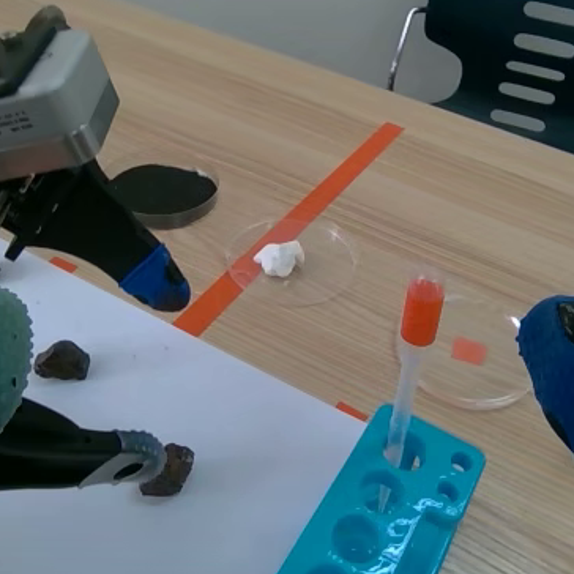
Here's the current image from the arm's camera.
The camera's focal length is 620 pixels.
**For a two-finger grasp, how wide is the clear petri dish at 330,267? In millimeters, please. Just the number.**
91

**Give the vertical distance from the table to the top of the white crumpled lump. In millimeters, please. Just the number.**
16

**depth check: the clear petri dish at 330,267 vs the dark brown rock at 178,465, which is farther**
clear petri dish

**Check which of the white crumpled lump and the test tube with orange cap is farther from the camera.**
white crumpled lump

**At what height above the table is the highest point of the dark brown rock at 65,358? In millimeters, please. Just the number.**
22

